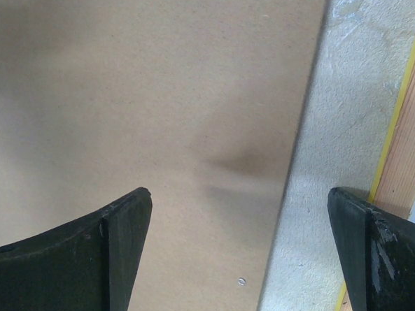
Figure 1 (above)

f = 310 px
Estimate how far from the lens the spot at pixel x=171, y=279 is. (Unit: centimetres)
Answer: approx. 22.1 cm
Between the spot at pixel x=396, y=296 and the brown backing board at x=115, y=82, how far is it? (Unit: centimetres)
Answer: approx. 17.5 cm
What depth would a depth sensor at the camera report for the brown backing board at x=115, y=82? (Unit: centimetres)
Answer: approx. 18.8 cm
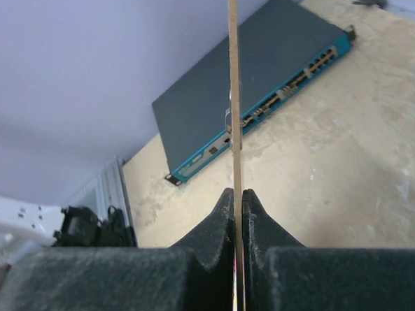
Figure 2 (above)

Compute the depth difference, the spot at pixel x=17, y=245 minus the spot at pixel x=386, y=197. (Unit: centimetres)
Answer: approx. 49.1 cm
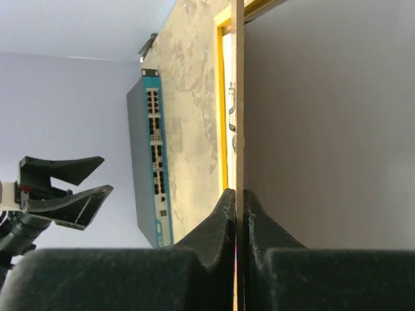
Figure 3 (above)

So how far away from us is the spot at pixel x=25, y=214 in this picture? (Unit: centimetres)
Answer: approx. 50.5 cm
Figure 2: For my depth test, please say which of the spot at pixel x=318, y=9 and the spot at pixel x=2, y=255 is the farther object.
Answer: the spot at pixel x=2, y=255
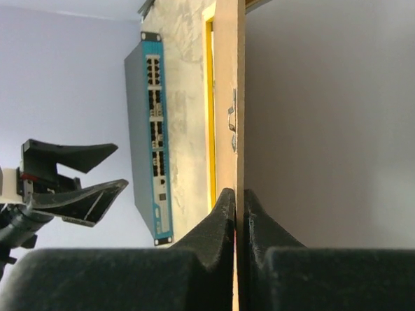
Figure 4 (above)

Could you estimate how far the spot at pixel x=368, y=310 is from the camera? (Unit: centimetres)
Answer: approx. 2.8 cm
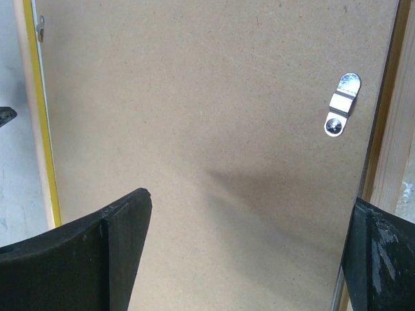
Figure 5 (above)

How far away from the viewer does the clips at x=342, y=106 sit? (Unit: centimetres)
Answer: approx. 18.7 cm
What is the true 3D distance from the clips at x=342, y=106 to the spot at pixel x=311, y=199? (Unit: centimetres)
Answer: approx. 6.9 cm
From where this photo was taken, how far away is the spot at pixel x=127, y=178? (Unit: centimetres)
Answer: approx. 29.9 cm
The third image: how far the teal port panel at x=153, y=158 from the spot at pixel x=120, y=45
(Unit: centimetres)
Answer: approx. 36.7 cm
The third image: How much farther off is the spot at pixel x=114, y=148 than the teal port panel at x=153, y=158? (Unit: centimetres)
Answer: approx. 25.6 cm
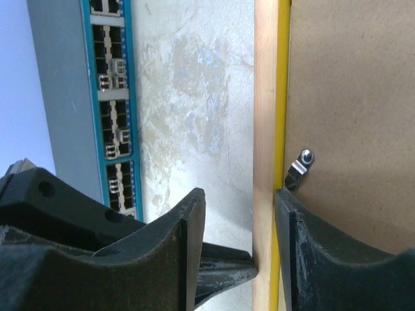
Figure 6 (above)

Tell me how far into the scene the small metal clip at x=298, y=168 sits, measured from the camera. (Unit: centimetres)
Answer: approx. 13.6 cm
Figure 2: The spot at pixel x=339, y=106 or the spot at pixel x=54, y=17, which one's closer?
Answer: the spot at pixel x=339, y=106
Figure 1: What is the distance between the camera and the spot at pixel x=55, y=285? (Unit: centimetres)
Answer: approx. 7.8 cm
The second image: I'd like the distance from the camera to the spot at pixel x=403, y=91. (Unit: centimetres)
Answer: approx. 45.4 cm
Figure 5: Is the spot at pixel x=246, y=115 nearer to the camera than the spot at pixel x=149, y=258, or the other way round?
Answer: the spot at pixel x=246, y=115
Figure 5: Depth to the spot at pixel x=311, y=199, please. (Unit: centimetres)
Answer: approx. 21.3 cm
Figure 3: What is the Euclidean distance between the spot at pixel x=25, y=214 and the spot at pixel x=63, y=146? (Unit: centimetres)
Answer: approx. 51.4 cm
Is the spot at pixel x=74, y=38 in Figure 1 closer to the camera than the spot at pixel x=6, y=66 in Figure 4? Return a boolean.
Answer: true
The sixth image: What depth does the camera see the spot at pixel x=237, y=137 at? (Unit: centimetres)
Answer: approx. 19.3 cm
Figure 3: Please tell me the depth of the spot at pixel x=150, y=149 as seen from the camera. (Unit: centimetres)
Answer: approx. 77.2 cm
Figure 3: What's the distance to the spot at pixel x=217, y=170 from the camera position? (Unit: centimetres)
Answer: approx. 48.6 cm
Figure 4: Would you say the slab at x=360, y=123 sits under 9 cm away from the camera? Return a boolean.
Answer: false
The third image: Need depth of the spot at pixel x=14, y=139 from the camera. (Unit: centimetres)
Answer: approx. 93.6 cm
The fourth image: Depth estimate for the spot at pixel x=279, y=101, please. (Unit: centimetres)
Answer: approx. 28.3 cm
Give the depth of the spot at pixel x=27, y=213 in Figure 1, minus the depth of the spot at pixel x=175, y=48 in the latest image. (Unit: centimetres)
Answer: 4.5 cm
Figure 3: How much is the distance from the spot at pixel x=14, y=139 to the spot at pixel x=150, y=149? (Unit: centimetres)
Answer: approx. 44.4 cm
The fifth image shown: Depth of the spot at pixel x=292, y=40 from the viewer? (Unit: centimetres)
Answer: approx. 19.5 cm
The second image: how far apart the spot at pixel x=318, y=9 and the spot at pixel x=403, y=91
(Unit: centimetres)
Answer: approx. 34.0 cm
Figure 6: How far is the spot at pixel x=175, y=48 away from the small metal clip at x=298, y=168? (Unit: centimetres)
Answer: approx. 14.9 cm
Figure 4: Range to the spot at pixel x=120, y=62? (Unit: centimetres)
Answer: approx. 93.5 cm
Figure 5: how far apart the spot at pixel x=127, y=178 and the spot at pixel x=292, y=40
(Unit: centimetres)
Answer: approx. 19.4 cm
